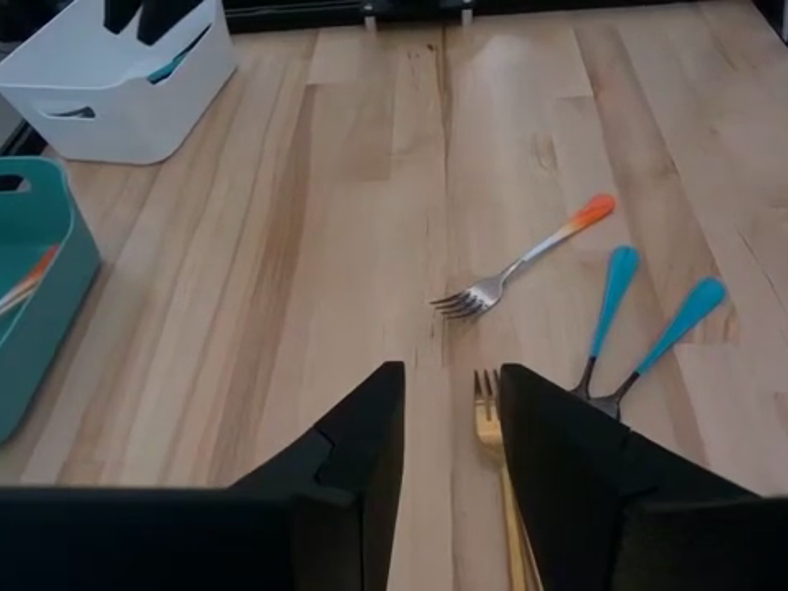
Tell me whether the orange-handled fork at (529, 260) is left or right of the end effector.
right
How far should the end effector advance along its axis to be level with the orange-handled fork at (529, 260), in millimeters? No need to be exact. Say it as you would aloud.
two hundred sixty-seven millimetres
